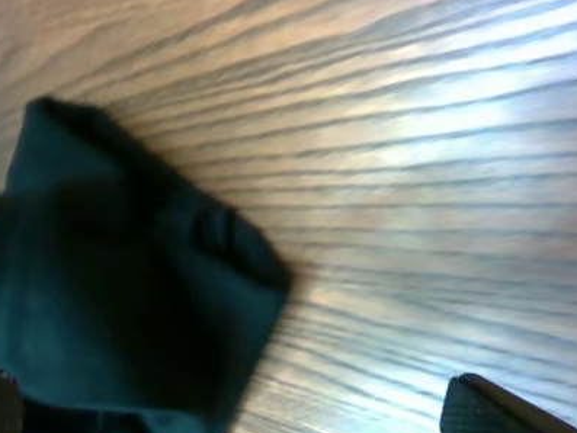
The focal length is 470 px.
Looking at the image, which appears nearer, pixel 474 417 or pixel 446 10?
pixel 474 417

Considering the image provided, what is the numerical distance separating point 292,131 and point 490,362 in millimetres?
112

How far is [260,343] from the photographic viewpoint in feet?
0.67

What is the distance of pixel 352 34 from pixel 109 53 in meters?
0.13

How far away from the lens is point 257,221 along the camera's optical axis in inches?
8.27

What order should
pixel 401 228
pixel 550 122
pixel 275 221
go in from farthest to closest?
pixel 275 221 > pixel 401 228 > pixel 550 122

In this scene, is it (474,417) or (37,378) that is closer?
(474,417)

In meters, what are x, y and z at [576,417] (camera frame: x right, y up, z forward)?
(0.093, -0.066, 0.164)

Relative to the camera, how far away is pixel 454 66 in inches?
6.43

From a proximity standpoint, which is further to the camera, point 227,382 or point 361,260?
point 227,382

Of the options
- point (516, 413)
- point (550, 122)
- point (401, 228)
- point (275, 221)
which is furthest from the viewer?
point (275, 221)

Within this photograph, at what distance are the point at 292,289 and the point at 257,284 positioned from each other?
0.059 ft

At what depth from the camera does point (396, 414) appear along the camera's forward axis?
0.19 metres

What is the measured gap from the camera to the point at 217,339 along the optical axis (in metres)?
0.20

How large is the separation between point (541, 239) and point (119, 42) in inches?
8.04

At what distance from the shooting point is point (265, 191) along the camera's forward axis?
8.09 inches

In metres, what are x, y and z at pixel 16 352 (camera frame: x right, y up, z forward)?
(-0.098, -0.049, 0.158)

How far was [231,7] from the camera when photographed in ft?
0.65

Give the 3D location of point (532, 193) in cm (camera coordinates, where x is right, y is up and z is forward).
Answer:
(7.6, 0.7, 15.9)

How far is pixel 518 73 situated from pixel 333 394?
14.1cm

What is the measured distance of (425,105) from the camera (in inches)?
6.68

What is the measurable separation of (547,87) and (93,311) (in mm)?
166

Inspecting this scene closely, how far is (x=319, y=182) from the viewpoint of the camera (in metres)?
0.19
